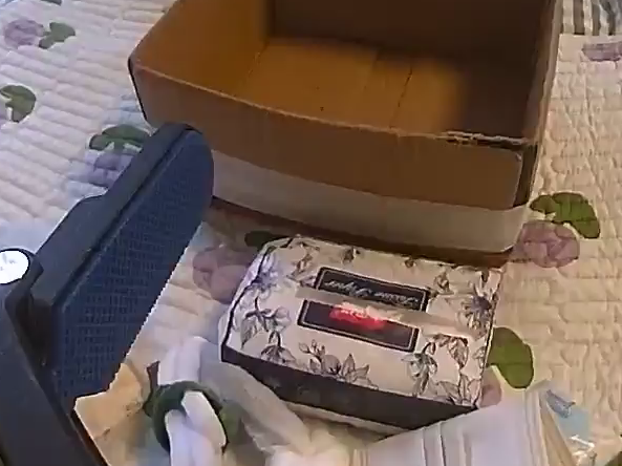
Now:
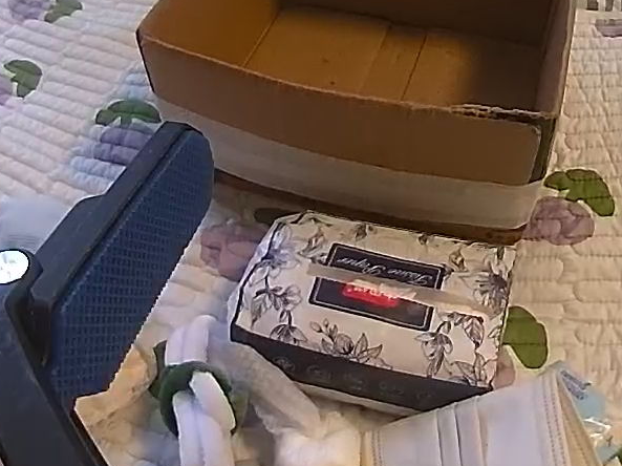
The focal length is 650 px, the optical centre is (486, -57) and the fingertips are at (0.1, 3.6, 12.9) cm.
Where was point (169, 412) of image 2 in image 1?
[162, 430]
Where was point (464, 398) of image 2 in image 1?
[449, 417]
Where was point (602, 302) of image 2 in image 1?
[588, 323]
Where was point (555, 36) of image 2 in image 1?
[541, 61]
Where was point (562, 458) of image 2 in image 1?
out of view
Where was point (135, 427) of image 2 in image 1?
[130, 445]
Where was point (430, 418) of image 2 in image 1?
[416, 436]
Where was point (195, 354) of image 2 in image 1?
[187, 374]
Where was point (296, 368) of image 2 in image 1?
[285, 388]
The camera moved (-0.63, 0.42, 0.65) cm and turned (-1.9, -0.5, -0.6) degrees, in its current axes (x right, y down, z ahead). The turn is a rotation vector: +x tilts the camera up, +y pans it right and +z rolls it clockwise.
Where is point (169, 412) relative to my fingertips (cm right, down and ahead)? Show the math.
In image 1: (162, 430)
Lens distortion: too large to triangulate
Estimated depth: about 18.3 cm
Right of the camera: about -12.5 cm
Down from the camera: about 18.6 cm
Offset = (right, down, depth) - fingertips = (-12.5, 18.6, 18.3) - (0.1, 3.6, 12.9) = (-12.6, 15.0, 5.4) cm
Between the fingers? no
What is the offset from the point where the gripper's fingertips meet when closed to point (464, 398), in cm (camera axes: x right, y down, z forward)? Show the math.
In image 1: (449, 417)
Lens distortion: too large to triangulate
Estimated depth: about 21.6 cm
Right of the camera: about -0.9 cm
Down from the camera: about 18.5 cm
Offset = (right, down, depth) - fingertips = (-0.9, 18.5, 21.6) - (0.1, 3.6, 12.9) = (-1.0, 14.9, 8.7) cm
Between the fingers? no
